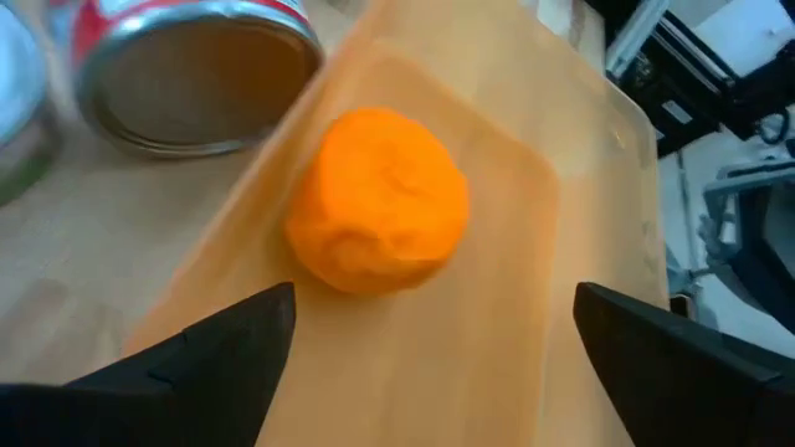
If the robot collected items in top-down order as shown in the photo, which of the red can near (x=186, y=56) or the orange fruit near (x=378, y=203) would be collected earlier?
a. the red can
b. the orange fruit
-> a
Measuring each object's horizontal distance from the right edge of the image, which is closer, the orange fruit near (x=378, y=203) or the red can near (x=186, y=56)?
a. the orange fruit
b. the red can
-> a
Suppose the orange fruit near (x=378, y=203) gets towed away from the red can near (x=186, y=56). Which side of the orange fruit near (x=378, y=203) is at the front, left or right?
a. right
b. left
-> a
